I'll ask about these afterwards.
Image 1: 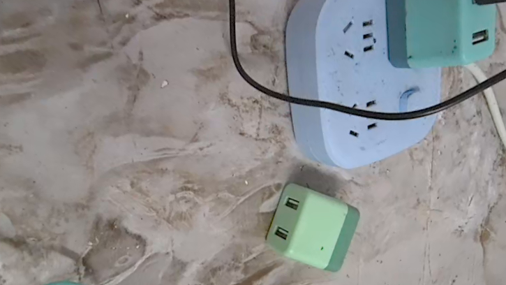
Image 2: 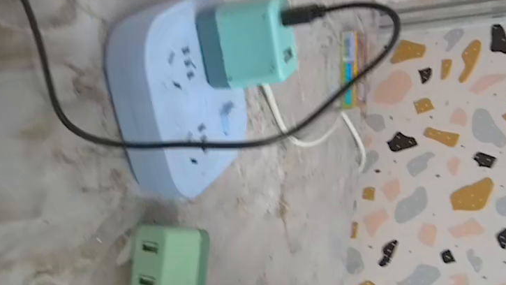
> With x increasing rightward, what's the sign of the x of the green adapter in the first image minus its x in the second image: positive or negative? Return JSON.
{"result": "positive"}
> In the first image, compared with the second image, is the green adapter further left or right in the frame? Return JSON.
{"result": "right"}
